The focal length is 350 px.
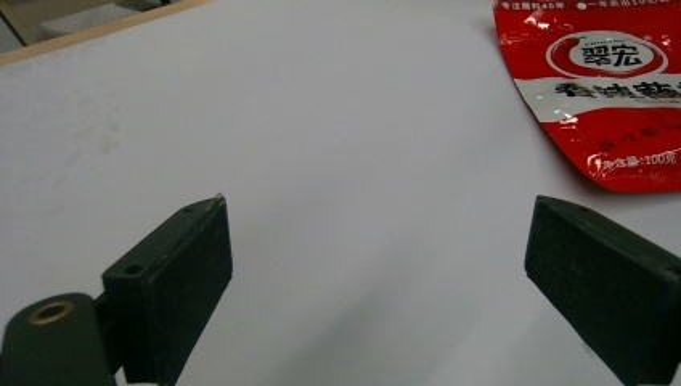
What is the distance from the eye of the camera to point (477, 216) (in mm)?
188

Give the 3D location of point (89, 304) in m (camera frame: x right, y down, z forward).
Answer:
(-0.045, 0.020, 0.061)

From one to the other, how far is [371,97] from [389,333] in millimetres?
173

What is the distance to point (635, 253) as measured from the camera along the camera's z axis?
0.219 feet

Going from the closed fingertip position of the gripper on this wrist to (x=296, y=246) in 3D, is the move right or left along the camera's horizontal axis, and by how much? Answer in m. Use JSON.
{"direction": "left", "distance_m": 0.033}

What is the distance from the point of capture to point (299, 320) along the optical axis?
0.510ft

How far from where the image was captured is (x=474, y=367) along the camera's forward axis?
140mm

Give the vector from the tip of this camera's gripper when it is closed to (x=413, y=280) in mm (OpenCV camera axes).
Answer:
(25, 34, 52)

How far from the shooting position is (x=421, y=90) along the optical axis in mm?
264

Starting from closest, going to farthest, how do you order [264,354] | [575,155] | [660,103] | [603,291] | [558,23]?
[603,291], [264,354], [575,155], [660,103], [558,23]

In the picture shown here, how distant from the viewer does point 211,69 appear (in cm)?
29.7

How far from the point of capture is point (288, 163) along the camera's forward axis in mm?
220

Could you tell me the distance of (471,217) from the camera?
187 mm

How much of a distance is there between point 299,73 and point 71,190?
0.180 m

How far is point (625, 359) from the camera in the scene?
0.069 metres

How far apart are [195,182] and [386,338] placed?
14.3 cm

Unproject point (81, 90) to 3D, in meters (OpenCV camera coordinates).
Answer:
(-0.214, -0.084, 0.284)

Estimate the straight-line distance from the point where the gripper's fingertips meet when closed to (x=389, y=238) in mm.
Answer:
71

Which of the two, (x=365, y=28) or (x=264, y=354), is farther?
(x=365, y=28)

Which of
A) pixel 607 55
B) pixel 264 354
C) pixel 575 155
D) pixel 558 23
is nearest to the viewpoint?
pixel 264 354

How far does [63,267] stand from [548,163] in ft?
0.905

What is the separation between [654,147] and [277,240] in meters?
0.210

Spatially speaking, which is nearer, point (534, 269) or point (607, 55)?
point (534, 269)

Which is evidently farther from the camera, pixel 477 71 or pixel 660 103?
pixel 477 71

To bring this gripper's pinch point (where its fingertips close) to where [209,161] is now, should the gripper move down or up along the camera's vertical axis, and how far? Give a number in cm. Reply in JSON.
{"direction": "up", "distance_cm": 2.8}

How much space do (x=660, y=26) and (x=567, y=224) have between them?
33.0 centimetres

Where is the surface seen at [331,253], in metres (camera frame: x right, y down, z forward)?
(-0.005, 0.030, 0.177)
